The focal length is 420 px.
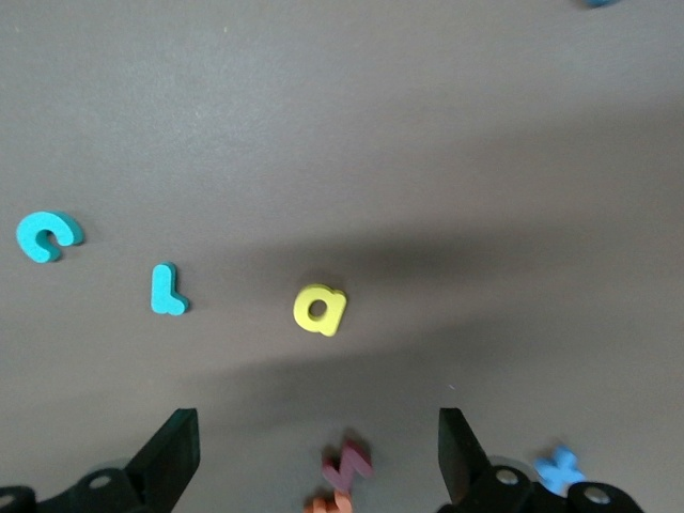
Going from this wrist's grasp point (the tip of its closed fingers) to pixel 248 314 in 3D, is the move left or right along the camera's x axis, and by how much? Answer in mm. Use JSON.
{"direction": "left", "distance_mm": 42}

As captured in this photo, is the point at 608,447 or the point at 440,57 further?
the point at 608,447

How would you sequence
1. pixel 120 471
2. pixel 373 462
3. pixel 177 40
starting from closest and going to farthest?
pixel 120 471, pixel 177 40, pixel 373 462

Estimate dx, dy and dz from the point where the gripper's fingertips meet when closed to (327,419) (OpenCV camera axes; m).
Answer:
(0.000, 0.030, 0.077)

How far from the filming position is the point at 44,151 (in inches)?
7.80

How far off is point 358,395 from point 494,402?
0.275ft

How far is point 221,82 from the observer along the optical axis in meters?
0.200

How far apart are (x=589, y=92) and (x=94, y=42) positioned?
249mm

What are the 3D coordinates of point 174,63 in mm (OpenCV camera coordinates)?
(-82, -95, 197)

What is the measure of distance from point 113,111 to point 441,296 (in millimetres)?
193

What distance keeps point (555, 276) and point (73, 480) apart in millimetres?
298

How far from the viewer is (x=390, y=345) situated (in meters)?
0.236

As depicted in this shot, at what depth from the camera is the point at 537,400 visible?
253mm

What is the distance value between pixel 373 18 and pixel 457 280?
14.2 centimetres

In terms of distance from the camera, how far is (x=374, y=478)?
0.252m

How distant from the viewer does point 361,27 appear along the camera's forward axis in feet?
0.662

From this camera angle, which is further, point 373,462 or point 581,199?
point 373,462

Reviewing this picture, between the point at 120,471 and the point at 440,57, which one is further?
the point at 440,57

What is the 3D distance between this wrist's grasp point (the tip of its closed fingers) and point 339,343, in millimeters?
71

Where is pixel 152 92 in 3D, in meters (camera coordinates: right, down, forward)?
(-0.093, -0.081, 0.198)

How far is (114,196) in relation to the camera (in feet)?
0.674

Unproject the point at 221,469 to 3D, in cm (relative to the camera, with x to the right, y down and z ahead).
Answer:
(-7.2, 12.2, 24.0)

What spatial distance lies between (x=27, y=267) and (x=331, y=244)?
6.10 inches

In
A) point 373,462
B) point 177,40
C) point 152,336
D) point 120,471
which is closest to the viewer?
point 120,471

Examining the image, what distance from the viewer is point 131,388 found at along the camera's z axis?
225 millimetres

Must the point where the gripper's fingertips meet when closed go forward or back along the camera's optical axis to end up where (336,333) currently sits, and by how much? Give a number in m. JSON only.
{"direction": "forward", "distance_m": 0.067}

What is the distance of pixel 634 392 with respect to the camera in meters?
0.259
